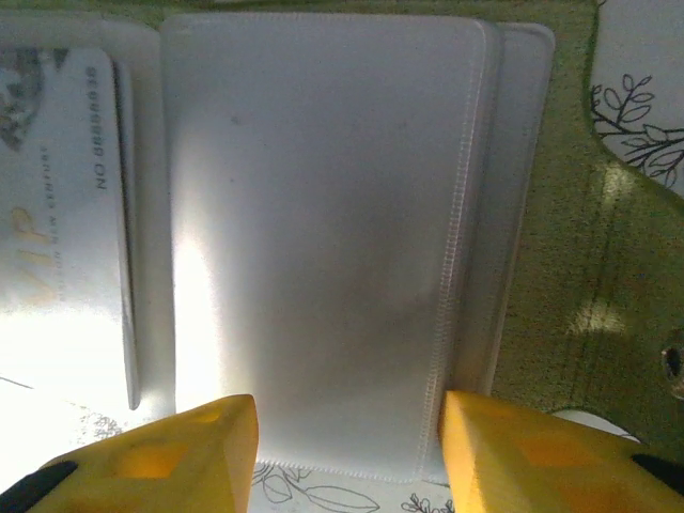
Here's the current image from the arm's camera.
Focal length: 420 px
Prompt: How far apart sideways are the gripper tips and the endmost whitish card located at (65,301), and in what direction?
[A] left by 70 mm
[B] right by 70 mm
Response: A

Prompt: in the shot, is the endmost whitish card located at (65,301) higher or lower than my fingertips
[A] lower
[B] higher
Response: B

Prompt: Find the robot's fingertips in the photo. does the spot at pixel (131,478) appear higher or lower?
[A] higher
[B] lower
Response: B

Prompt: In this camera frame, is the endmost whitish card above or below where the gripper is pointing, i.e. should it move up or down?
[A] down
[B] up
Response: B

